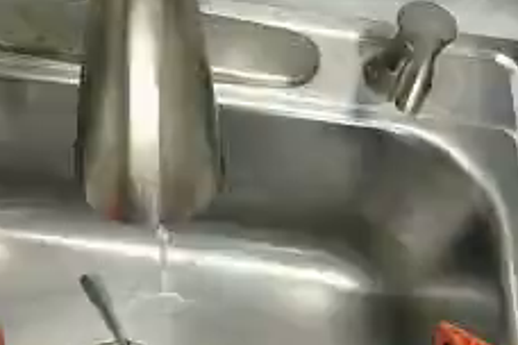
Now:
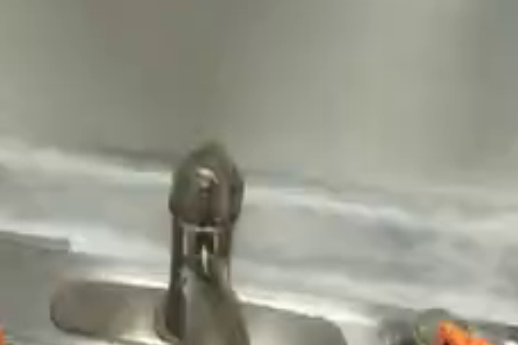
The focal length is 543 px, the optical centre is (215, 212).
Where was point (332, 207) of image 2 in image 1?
out of view
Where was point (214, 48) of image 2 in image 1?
out of view
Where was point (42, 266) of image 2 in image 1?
out of view
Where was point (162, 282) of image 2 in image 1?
out of view
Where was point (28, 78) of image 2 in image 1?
out of view
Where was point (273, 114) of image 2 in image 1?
out of view
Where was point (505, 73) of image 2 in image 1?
out of view
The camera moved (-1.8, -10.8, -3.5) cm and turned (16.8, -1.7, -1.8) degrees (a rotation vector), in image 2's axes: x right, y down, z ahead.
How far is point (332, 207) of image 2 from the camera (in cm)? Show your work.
Same point in image 1: out of view, so can't triangulate
Estimated depth ≈ 46.9 cm
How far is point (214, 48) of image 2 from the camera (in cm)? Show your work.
Same point in image 1: out of view, so can't triangulate
Estimated depth ≈ 39.7 cm
